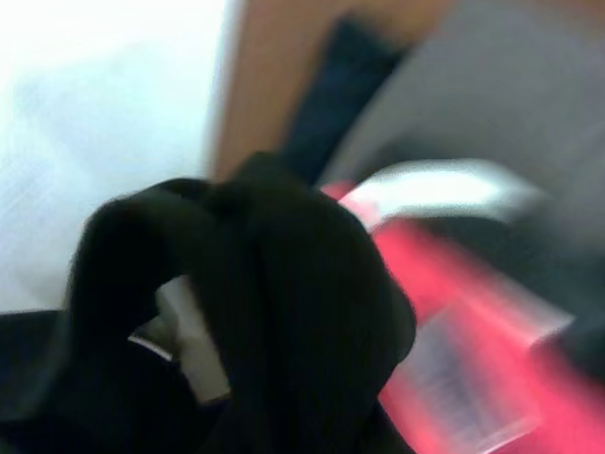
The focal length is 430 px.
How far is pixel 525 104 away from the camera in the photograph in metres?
0.13

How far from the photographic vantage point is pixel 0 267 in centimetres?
23.1

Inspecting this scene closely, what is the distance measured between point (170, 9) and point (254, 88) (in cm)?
6.6

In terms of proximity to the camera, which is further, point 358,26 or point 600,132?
point 358,26

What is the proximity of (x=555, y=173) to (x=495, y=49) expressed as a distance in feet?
0.15

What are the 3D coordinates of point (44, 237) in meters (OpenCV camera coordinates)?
(-0.145, 0.006, 0.240)

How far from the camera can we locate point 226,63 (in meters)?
0.27

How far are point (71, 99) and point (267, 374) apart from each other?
203 millimetres

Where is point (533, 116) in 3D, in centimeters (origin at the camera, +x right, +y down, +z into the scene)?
(7.0, -3.3, 12.7)

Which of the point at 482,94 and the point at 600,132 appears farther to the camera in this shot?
the point at 482,94

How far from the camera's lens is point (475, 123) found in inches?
5.42

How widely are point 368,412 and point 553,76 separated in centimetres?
11.3

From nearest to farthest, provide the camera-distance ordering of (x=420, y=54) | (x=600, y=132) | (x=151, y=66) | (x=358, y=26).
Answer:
1. (x=600, y=132)
2. (x=420, y=54)
3. (x=358, y=26)
4. (x=151, y=66)

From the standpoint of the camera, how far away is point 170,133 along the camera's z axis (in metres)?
0.27

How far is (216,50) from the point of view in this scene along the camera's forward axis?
0.26 meters

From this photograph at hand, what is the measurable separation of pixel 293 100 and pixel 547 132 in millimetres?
161

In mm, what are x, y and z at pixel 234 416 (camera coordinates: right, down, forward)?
(-11, 30, 66)

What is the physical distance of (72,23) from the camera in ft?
0.65

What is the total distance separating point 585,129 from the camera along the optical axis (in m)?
0.12

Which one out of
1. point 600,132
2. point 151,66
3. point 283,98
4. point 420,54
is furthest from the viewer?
point 283,98

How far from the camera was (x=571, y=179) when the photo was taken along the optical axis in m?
0.12

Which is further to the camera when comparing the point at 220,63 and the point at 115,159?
the point at 220,63

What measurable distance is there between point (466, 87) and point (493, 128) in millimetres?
19
